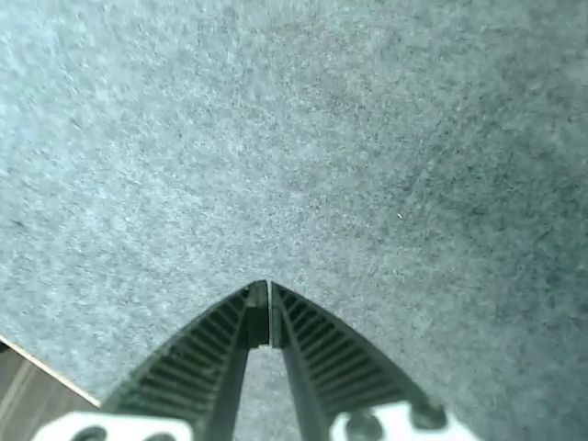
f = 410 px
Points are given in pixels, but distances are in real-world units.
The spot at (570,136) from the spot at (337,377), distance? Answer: 23.1 centimetres.
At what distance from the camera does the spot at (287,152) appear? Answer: 26.4 centimetres.
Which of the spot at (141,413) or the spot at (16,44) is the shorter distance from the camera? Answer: The spot at (141,413).
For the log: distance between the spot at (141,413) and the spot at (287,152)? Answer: 20.4 centimetres.
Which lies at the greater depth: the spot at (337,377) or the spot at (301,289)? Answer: The spot at (301,289).
